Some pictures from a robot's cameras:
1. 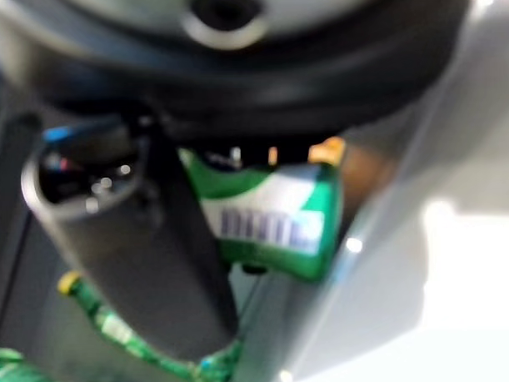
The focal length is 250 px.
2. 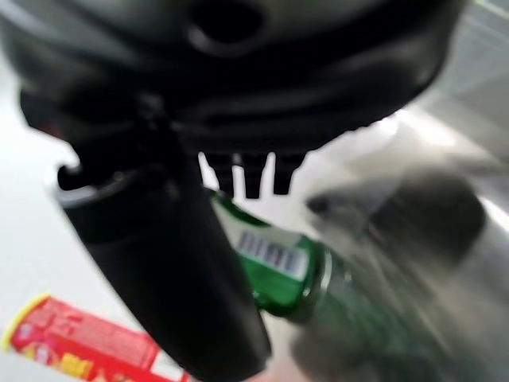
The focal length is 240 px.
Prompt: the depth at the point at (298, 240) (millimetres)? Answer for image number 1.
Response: about 85 mm

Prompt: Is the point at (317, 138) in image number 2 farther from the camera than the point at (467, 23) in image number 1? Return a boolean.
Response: false

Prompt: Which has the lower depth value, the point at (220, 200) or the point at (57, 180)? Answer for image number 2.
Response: the point at (57, 180)

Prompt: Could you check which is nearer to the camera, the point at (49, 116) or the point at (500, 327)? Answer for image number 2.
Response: the point at (49, 116)

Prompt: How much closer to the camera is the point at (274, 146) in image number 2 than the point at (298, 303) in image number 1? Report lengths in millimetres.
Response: 48 mm

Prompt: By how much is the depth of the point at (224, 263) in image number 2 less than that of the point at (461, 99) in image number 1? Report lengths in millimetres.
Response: 21 mm

